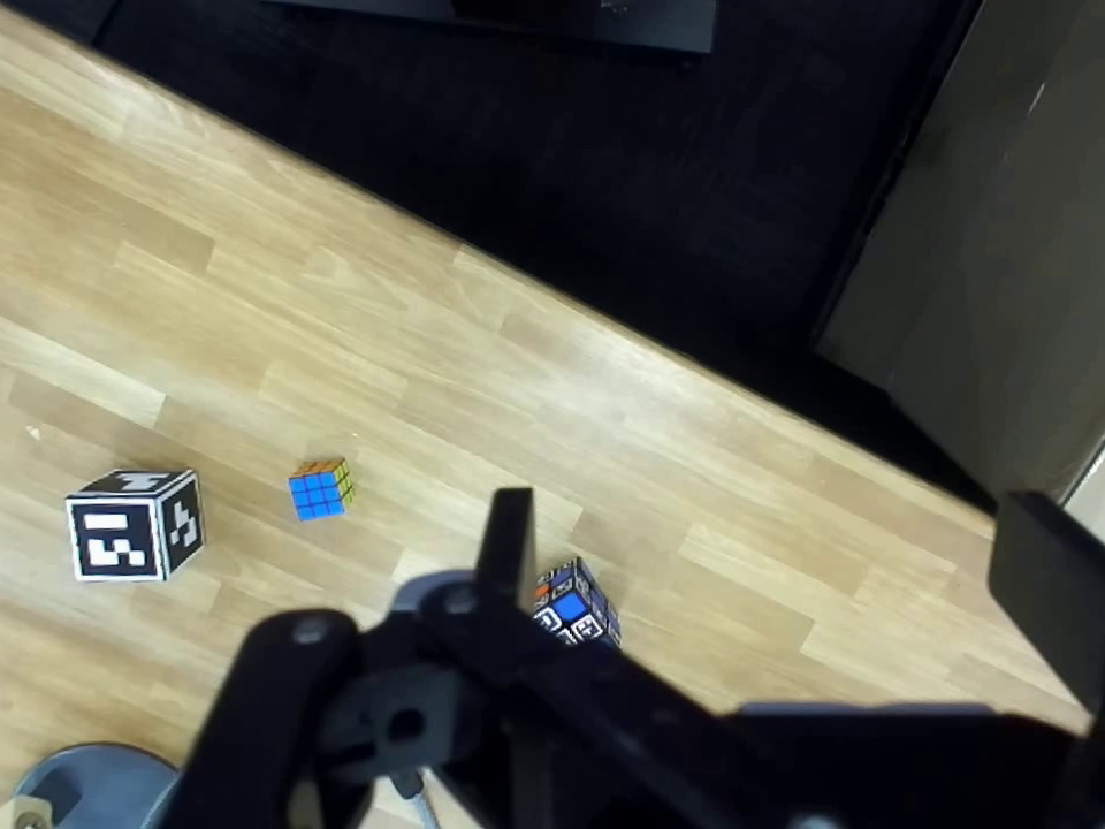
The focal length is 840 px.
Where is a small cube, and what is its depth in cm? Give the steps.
Position in the image: (320, 485)
Endpoints: (292, 495), (351, 483)
Apparent size = sqrt((351 - 292)**2 + (495 - 483)**2) = 60 px
Physical size ~ 3.7 cm
Distance from the camera = focal length * physical size / apparent size = 840 * 3.7 / 60 = 51.8 cm
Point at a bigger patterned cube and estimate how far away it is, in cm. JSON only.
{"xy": [577, 614], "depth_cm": 53.3}
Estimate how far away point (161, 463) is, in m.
0.558
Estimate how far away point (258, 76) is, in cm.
116.3
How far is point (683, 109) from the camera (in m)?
1.187
